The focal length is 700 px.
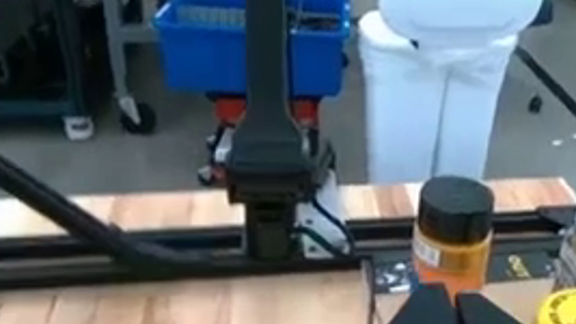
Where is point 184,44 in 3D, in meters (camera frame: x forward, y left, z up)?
(2.149, 0.294, 0.344)

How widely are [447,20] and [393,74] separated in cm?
23.9

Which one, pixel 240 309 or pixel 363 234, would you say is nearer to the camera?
pixel 240 309

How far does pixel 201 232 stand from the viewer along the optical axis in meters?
0.82

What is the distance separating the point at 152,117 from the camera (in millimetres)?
2811

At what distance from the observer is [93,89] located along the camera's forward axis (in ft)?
9.90

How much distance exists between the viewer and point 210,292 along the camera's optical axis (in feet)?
2.45

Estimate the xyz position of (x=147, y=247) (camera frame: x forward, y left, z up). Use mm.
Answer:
(763, 145, -91)

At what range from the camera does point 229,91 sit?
2.22m

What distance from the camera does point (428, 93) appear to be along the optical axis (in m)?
1.99

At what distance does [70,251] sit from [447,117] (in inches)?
56.79

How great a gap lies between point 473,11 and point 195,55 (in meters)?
0.84

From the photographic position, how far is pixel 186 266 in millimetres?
763

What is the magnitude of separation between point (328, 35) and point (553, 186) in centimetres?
123.6

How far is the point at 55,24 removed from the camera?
282.7cm

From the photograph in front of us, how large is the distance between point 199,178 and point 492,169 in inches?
41.00

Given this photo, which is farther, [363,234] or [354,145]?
[354,145]

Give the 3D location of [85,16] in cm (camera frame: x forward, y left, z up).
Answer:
(293.8, 78.5, 57.2)

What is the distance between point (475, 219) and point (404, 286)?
1.092 ft

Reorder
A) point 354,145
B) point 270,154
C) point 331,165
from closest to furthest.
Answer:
point 270,154, point 331,165, point 354,145

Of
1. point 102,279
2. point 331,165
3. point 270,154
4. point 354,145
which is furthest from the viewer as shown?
point 354,145

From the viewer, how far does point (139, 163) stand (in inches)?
101.73
